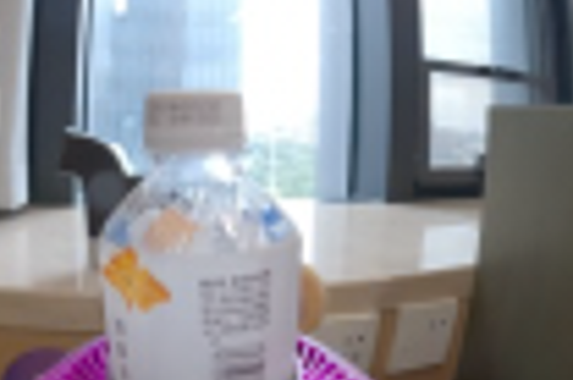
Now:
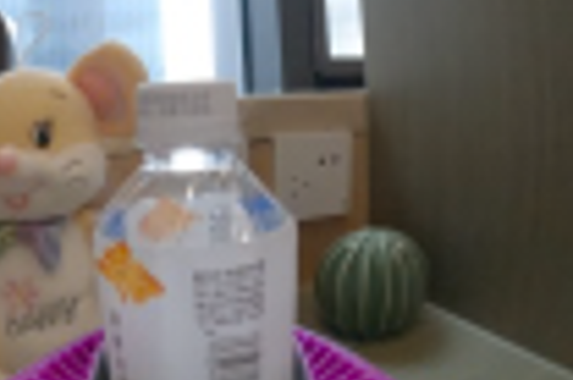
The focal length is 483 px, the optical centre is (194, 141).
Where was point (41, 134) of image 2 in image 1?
hidden
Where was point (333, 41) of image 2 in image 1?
[434, 151]
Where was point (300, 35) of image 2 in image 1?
[405, 146]
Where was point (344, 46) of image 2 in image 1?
[444, 157]
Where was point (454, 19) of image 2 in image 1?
[561, 236]
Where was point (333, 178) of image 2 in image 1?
[437, 339]
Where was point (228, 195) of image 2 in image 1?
moved
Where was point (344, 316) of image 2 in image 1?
out of view
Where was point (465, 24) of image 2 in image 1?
[569, 244]
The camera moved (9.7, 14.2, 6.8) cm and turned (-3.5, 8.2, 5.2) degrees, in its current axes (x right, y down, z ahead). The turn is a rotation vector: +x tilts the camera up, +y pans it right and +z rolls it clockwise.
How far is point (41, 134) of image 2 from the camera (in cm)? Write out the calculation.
In image 1: hidden, so can't triangulate
Estimated depth ≈ 31.0 cm
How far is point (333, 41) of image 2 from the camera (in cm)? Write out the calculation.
In image 1: (434, 151)
Lens distortion: too large to triangulate
Estimated depth ≈ 110.1 cm
